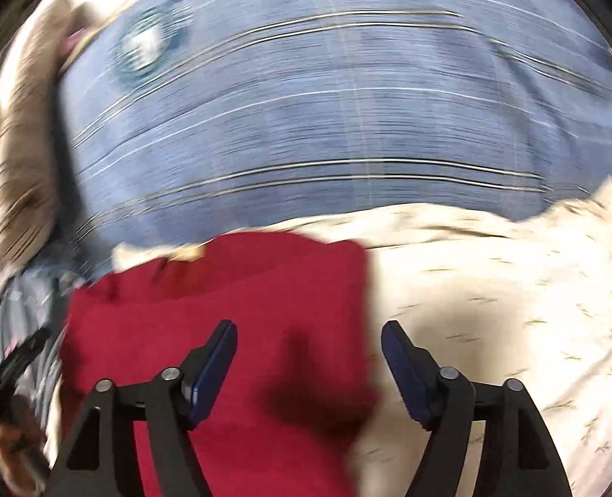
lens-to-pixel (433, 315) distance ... 153 mm
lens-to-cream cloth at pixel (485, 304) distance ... 142 mm
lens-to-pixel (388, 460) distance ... 92 mm
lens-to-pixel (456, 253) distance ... 186 mm
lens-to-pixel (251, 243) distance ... 236 mm
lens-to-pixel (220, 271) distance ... 225 mm
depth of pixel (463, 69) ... 145 mm
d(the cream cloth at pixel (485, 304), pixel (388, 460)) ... 122 mm
